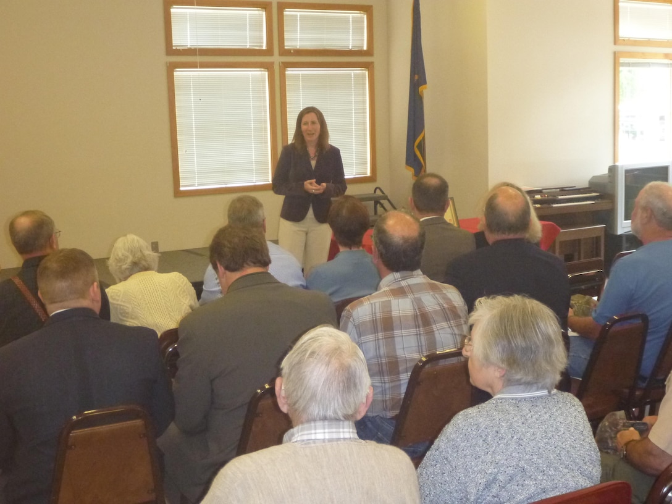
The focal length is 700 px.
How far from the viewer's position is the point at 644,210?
3.02 meters

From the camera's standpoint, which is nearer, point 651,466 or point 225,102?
point 651,466

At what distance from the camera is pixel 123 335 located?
2.10 m

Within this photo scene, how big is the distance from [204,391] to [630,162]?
5607 millimetres

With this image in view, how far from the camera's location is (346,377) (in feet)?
4.52

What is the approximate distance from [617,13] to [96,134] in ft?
16.1

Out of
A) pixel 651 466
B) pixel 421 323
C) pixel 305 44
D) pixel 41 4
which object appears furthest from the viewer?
pixel 305 44

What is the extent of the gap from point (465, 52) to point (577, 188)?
1560 millimetres

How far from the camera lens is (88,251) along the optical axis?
247 inches

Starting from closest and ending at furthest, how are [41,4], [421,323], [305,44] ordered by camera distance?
[421,323] → [41,4] → [305,44]

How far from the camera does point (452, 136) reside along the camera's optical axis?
21.4 feet

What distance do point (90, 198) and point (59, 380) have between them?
14.9ft

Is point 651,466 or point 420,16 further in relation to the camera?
point 420,16

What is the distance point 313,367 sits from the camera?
1.38 meters

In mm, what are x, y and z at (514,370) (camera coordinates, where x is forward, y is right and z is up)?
(1597, 407, -269)

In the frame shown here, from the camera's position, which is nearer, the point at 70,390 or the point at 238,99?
the point at 70,390

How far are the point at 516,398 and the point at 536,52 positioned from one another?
523 centimetres

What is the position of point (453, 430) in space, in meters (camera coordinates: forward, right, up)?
(1.51, 0.25, -0.39)

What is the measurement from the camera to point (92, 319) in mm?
2107

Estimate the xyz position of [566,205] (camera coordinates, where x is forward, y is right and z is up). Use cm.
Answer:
(591, 194, 39)

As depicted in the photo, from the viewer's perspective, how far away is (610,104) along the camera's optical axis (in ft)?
21.9

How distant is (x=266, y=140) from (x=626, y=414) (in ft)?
15.8

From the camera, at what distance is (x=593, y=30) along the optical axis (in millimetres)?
6473
